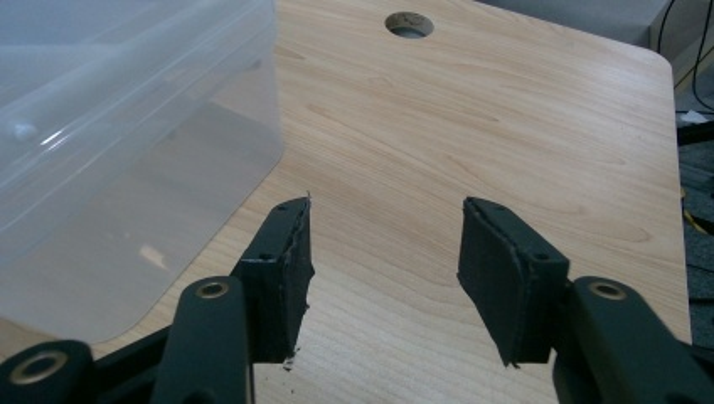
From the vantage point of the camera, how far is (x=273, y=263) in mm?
72

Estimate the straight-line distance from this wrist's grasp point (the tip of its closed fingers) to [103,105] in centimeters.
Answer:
10.3

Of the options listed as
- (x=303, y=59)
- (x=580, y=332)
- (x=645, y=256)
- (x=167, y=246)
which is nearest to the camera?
(x=580, y=332)

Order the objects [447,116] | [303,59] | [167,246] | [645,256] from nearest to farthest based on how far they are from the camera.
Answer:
[167,246]
[645,256]
[447,116]
[303,59]

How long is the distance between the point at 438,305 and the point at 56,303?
181 mm

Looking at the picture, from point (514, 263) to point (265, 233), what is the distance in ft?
0.178

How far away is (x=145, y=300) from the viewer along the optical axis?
0.628 feet

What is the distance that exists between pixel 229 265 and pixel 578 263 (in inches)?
8.33

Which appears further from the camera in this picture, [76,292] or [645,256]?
[645,256]

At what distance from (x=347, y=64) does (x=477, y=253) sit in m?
0.275

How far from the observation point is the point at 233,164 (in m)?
0.213

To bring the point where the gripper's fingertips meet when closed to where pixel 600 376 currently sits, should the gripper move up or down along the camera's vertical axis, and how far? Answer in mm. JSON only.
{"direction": "down", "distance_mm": 20}

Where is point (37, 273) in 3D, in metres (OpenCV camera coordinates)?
(-0.120, 0.027, 0.137)

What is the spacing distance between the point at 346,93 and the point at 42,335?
24.9 centimetres

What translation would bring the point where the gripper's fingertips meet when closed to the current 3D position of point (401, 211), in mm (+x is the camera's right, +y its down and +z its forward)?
(21, 0, 128)

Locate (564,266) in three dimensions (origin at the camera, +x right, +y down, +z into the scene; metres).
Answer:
(0.040, 0.012, 0.069)

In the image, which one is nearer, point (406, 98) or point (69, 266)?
point (69, 266)

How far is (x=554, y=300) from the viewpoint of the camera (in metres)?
0.071

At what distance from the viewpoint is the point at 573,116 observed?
30.5 centimetres

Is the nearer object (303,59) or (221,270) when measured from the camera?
(221,270)

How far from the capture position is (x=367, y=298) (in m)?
0.206

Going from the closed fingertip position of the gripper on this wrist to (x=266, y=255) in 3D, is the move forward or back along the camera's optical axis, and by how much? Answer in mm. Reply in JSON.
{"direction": "back", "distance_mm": 38}

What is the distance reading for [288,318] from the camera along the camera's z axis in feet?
0.248

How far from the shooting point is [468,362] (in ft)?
0.620

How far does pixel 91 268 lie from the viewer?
15.5cm

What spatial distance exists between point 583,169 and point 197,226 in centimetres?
27.0

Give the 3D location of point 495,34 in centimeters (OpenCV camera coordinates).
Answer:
(14.2, -17.0, 37.1)
